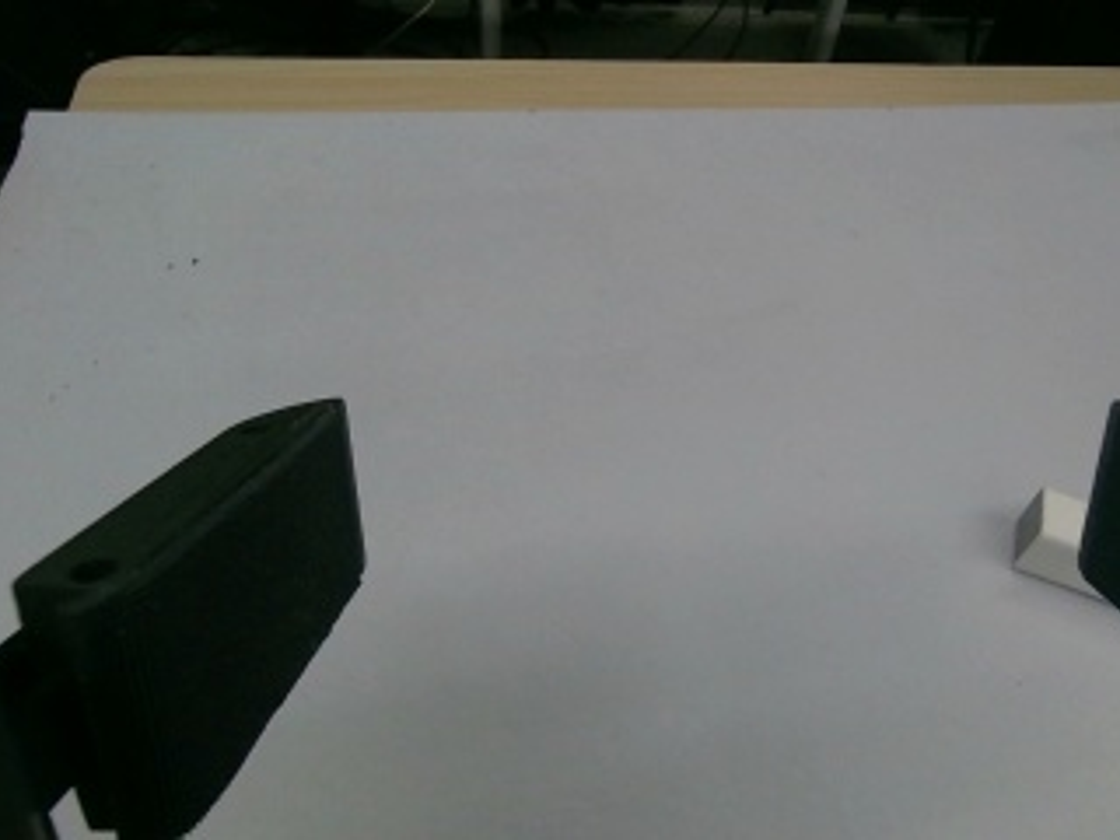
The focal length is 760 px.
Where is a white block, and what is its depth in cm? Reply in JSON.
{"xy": [1051, 526], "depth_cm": 21.6}
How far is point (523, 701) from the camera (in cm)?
18.2
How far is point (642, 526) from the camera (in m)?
0.219
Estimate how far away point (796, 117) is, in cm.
40.0
